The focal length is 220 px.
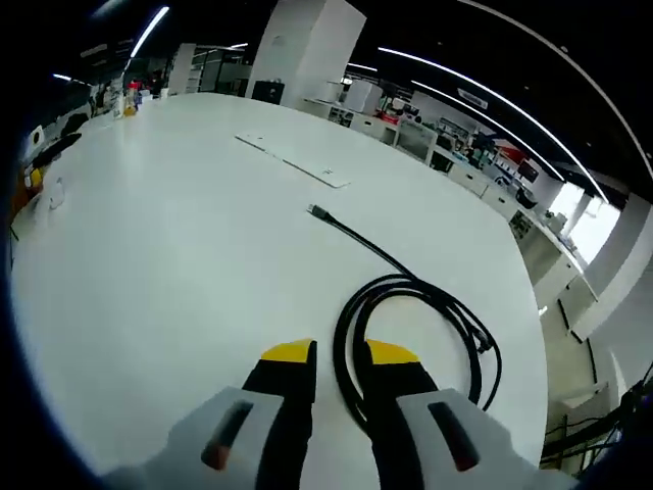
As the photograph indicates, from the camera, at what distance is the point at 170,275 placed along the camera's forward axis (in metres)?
0.136

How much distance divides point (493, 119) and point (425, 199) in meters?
6.275

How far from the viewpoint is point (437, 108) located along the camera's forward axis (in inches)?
189.31

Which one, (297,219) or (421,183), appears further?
(421,183)

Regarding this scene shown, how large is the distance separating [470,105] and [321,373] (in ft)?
22.112

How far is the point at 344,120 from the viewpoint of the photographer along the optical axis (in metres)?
2.825

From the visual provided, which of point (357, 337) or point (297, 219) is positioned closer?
point (357, 337)

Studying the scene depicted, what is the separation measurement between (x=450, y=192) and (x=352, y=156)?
32.2cm

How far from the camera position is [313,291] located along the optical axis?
175mm

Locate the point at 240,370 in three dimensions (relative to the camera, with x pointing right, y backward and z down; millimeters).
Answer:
(-62, -109, 76)

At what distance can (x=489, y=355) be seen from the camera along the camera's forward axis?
169 millimetres

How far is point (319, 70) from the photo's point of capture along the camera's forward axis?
230.6 cm

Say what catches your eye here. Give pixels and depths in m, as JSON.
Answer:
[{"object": "white desk", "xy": [184, 235], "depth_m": 0.170}]

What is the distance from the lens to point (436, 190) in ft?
1.753

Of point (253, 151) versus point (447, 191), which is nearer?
point (253, 151)

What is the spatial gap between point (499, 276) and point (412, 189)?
269 millimetres

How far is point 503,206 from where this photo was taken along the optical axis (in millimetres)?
1647

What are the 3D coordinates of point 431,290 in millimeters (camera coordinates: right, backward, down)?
(96, -207, 43)
